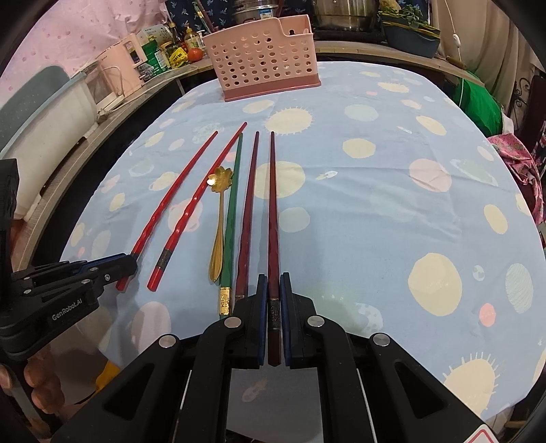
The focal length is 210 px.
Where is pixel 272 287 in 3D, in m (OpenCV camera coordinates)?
(-0.001, 0.035, 0.123)

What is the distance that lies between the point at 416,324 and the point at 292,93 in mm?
359

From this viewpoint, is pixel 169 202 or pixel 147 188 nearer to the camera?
pixel 169 202

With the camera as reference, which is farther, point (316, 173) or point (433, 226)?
point (316, 173)

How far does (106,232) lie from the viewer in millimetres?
215

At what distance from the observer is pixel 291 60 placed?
27.5cm

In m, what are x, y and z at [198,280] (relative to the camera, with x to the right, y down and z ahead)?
(-0.059, 0.040, 0.153)

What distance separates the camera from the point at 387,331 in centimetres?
10.6

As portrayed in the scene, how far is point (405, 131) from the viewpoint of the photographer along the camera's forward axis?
200mm

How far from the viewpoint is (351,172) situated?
18.0cm

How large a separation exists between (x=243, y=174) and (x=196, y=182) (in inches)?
2.22

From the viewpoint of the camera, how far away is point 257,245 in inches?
6.28

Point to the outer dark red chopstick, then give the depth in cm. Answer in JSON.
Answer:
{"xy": [273, 211], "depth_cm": 17.1}

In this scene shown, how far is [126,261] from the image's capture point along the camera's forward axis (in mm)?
148

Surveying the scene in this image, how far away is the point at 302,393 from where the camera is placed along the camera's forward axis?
0.10 metres

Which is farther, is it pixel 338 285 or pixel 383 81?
pixel 383 81

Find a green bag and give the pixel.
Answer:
(477, 101)

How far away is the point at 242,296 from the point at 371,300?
85 mm

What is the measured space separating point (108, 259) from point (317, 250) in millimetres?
171
